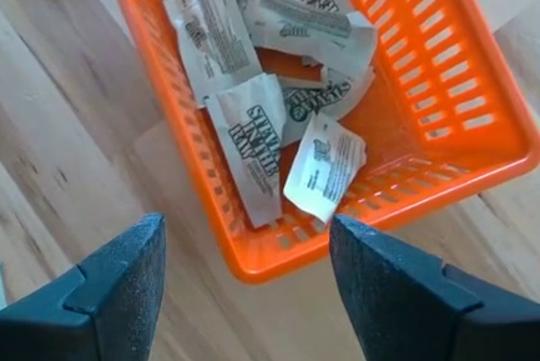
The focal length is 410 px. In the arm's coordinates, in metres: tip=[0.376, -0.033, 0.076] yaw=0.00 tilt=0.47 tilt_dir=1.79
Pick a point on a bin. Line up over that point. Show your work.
Bin: at (508, 159)
Where the gripper would land: (254, 218)
Offset right in the picture: about 0.087 m
Offset up in the picture: about 0.022 m
Picture right, in the arm's axes = (cos(yaw), sin(yaw)) = (cos(0.00), sin(0.00)) = (1.000, 0.000)
Picture up, in the arm's axes = (-sin(yaw), cos(yaw)) = (0.000, 1.000)
Move = offset right * picture right + offset up * picture up = 0.087 * (1.000, 0.000) + 0.022 * (0.000, 1.000) = (0.087, 0.022) m
New position = tip + move = (0.376, -0.033) + (0.087, 0.022) = (0.463, -0.011) m
Distance to move = sqrt(0.087^2 + 0.022^2) = 0.090 m
Already lined up (within 0.02 m)? 0.090 >= 0.02, so no
